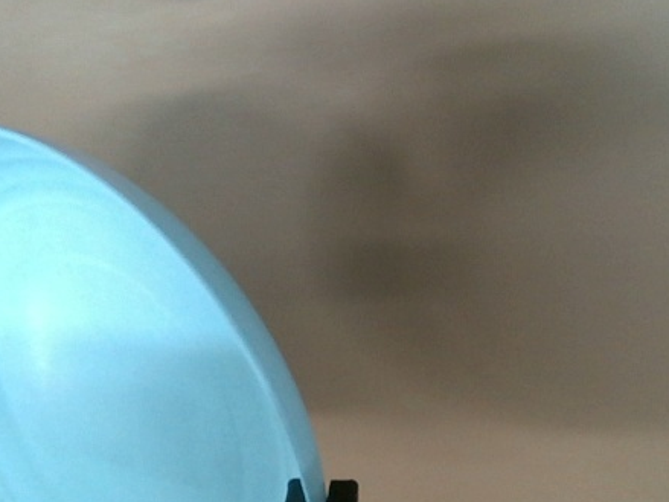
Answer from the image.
- the surface at column 0, row 434 depth value: 0.219 meters
- depth reading for the surface at column 115, row 55: 0.340 meters
- distance from camera to the surface at column 29, row 217: 0.177 meters
- the surface at column 595, row 394 depth estimate: 0.305 meters
- depth of the surface at column 0, row 453: 0.220 meters
- dist the surface at column 595, row 394 to the surface at column 0, row 453: 0.278 meters
- distance the surface at column 439, row 275 to the surface at column 115, row 55: 0.217 meters
